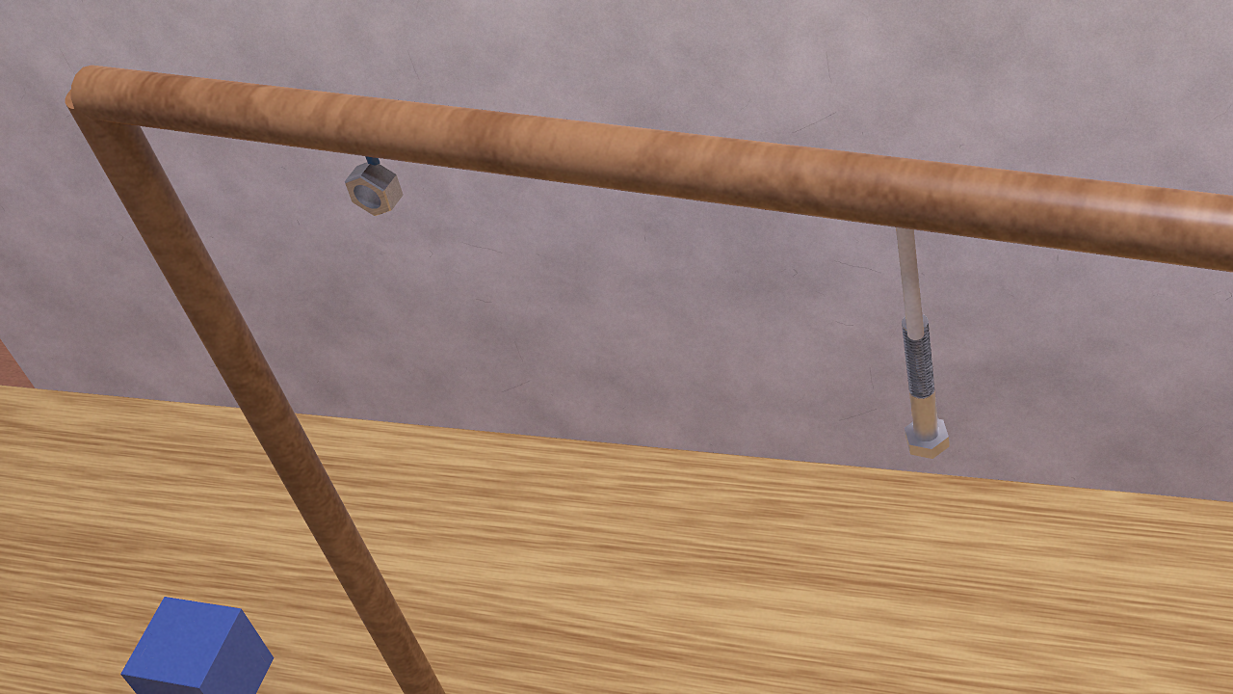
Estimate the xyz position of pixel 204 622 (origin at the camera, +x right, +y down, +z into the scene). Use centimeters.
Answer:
(-18.2, 12.2, 69.3)

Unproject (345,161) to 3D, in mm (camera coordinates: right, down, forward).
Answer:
(-163, -112, 944)

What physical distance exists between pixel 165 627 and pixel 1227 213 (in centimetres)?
56.4

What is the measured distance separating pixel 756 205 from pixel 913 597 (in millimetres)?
437

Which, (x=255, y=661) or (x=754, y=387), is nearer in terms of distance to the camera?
(x=255, y=661)

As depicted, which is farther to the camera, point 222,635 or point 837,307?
point 837,307

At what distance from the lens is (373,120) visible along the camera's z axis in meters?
0.300

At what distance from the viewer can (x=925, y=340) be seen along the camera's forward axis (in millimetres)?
288

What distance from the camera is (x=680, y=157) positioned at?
273 mm

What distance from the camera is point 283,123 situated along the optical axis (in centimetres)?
30.9

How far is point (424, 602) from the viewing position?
0.726 meters

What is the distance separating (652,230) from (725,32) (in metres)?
0.156

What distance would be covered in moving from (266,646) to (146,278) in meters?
0.451

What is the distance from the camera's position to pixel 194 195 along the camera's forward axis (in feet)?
3.310

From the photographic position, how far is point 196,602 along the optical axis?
0.701 metres

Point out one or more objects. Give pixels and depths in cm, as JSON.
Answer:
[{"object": "cube", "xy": [197, 652], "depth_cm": 68.2}]

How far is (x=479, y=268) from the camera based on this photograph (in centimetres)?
98.2

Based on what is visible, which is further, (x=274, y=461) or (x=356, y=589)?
(x=356, y=589)
